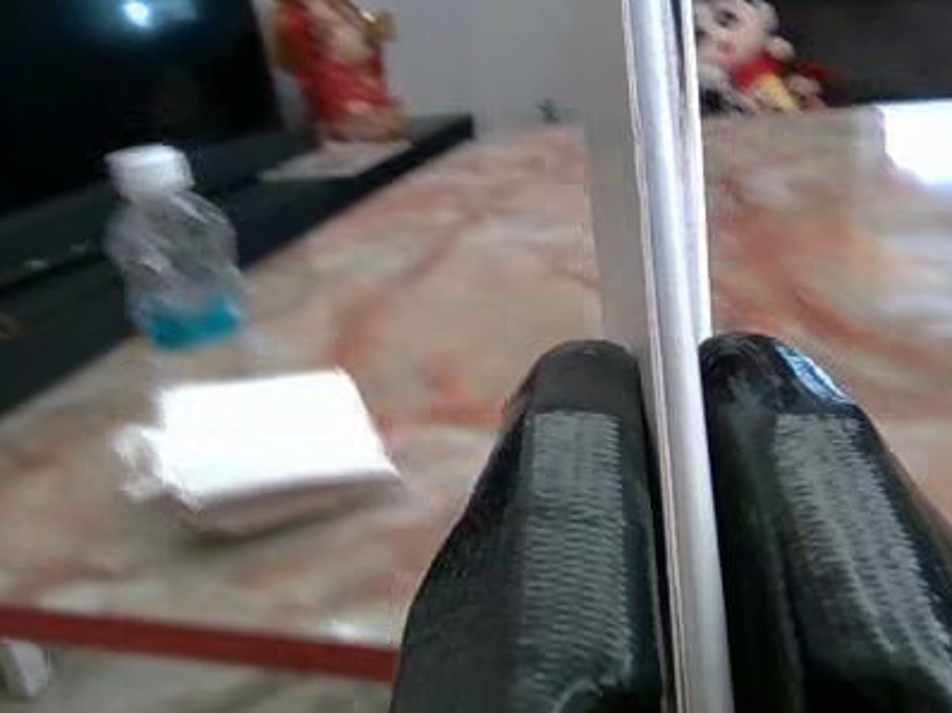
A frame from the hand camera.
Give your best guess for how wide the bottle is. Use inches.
About 2.2 in.
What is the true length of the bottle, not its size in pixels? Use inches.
About 3.9 in.
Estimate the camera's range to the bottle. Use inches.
About 17.8 in.
